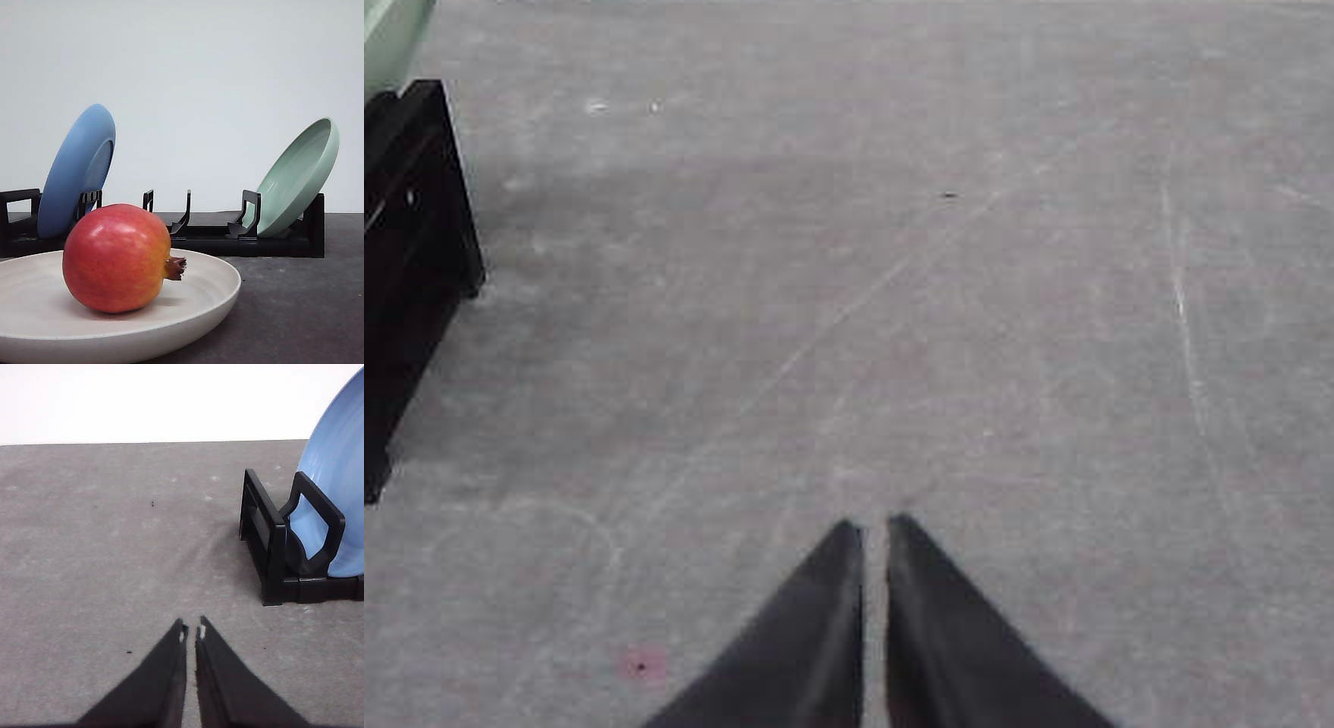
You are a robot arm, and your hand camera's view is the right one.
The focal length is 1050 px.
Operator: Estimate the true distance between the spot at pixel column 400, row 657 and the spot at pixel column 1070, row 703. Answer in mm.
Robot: 213 millimeters
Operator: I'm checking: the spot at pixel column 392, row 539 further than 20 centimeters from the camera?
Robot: yes
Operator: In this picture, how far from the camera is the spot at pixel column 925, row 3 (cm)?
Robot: 65.8 centimeters
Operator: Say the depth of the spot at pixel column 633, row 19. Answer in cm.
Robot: 62.2 centimeters
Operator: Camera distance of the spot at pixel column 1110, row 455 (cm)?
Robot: 31.2 centimeters
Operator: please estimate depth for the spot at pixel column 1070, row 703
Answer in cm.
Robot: 8.4 centimeters
